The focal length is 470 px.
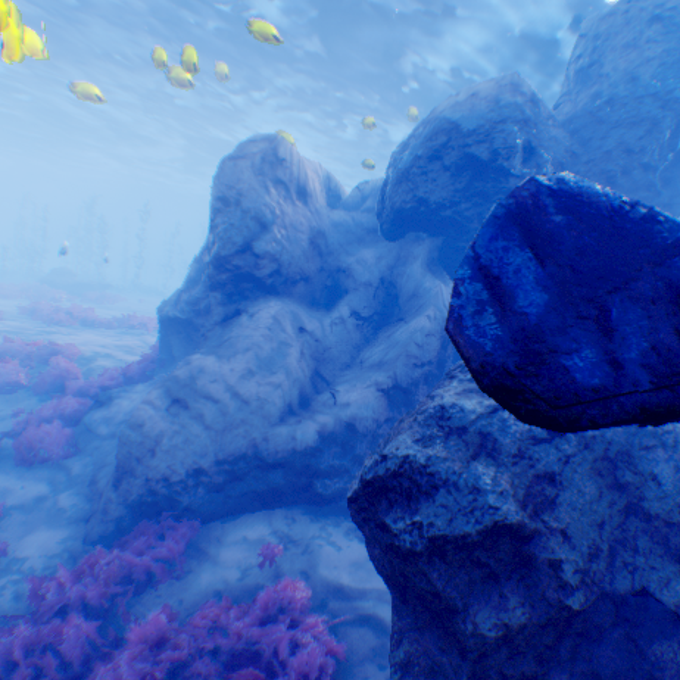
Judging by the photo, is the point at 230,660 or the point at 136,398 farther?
the point at 136,398

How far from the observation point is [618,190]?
10.8 meters

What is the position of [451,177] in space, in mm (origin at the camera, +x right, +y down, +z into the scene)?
(2498, -3618, 10258)

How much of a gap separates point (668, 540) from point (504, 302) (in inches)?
118

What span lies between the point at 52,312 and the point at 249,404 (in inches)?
635

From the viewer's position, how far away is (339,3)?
1594 centimetres

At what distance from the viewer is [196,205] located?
77105 millimetres

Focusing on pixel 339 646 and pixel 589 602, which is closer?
pixel 589 602

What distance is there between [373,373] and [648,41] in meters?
10.2

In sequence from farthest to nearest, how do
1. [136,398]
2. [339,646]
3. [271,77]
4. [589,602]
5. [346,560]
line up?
[271,77] → [136,398] → [346,560] → [339,646] → [589,602]

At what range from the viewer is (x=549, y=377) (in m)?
2.72

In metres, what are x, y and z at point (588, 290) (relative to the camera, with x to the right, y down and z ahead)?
(1.61, -0.32, 2.93)

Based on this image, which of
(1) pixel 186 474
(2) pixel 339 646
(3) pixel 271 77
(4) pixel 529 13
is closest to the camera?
(2) pixel 339 646

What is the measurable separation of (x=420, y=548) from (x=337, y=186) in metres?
11.7

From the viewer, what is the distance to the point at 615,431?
4.72 metres

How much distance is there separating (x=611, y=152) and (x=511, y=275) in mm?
9802

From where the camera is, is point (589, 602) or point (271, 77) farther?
point (271, 77)

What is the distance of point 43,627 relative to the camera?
6.57 m

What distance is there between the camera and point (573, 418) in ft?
8.55

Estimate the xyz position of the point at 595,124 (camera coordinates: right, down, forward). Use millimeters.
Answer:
(6042, -5087, 10582)

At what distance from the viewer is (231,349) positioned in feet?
31.4

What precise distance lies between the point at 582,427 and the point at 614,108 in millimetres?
11035

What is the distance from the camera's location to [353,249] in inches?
470
